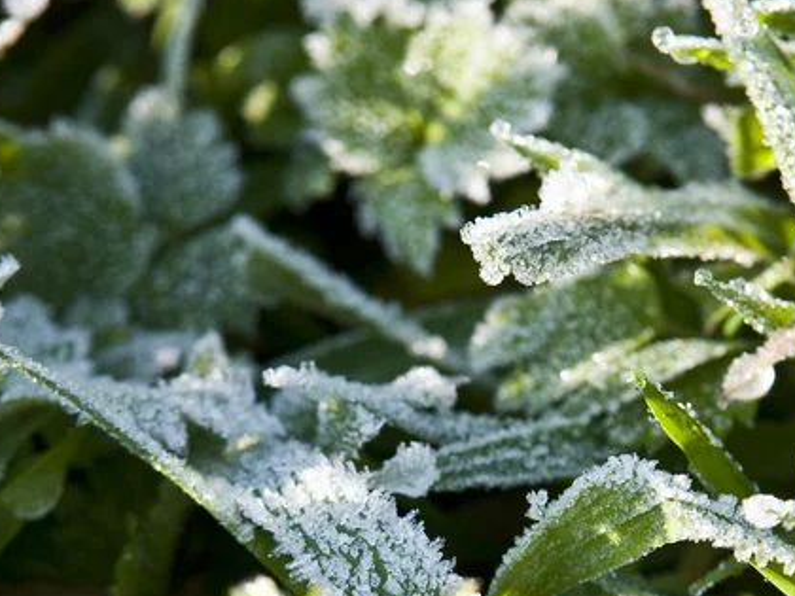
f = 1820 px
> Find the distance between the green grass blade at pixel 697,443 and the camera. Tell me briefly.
About 6.4 in from the camera.
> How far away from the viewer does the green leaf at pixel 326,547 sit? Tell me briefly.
Maybe 6.3 in.
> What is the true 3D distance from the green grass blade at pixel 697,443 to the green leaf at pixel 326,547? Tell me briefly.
Close to 1.3 in.
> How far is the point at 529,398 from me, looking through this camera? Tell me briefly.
Somewhere near 7.4 in.
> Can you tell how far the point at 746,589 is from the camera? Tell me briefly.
7.2 in or so.
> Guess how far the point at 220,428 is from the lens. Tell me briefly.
It's about 7.0 in away.
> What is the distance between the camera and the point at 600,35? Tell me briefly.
About 8.4 in from the camera.
